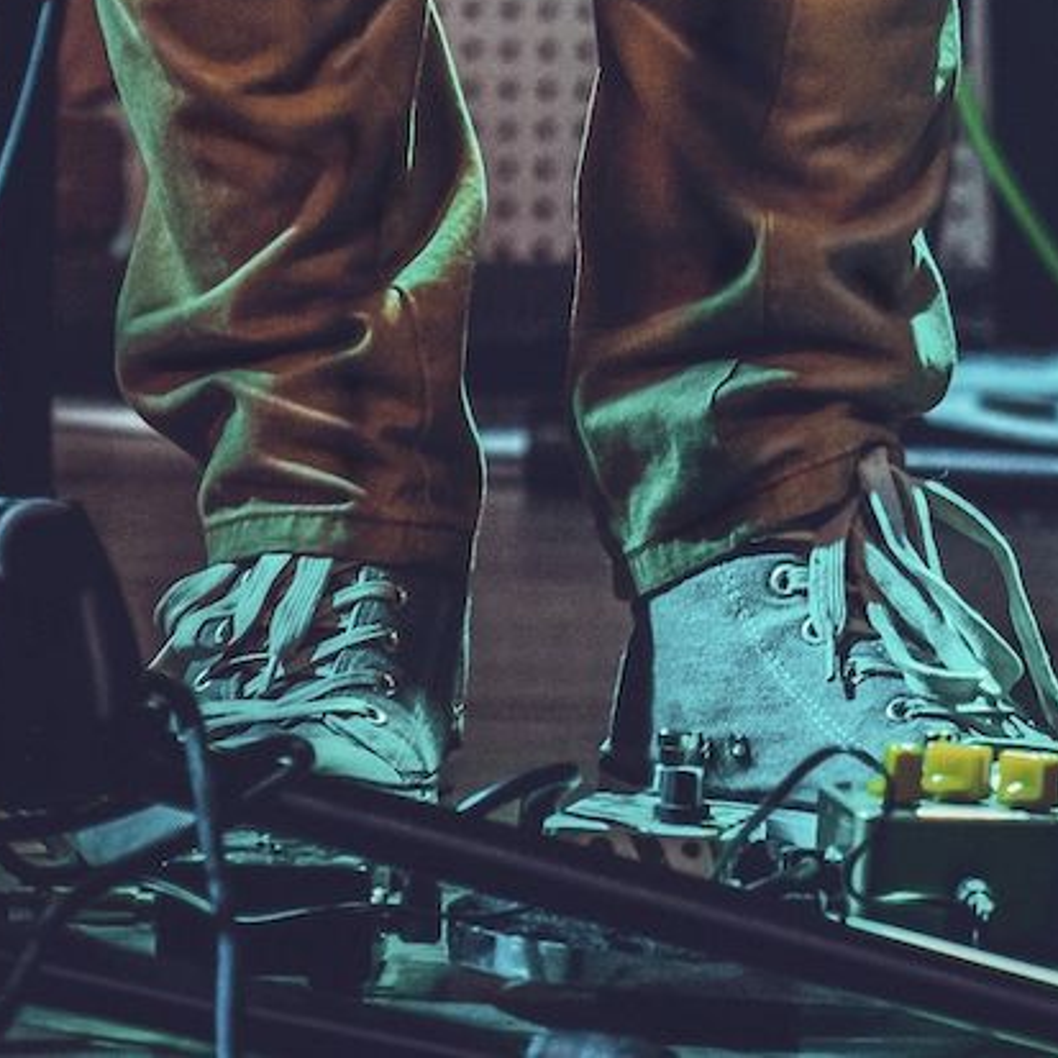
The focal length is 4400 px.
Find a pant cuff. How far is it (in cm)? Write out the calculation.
Location: (341, 539)
Endpoints: (206, 531), (472, 549)
Apparent size = √((472 - 206)² + (549 - 531)²) = 267 px
Physical size ≈ 11.5 cm
Depth = focal length · physical size / apparent size = 4400 · 11.5 / 267 = 189.5 cm
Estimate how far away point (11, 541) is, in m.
1.496
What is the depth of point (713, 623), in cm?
189.1
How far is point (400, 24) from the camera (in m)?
1.922
